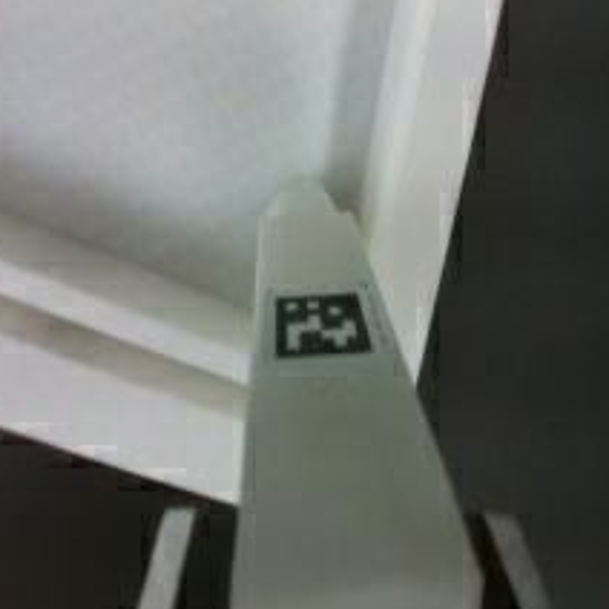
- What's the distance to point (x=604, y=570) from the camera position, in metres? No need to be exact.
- About 0.23 m.
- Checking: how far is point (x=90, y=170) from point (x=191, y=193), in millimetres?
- About 37 mm.
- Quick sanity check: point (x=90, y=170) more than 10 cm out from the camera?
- Yep.
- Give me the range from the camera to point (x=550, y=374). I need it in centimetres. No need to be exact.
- About 21 cm.
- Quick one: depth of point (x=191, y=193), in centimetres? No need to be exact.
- About 18 cm.
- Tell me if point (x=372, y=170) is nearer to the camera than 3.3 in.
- Nope.
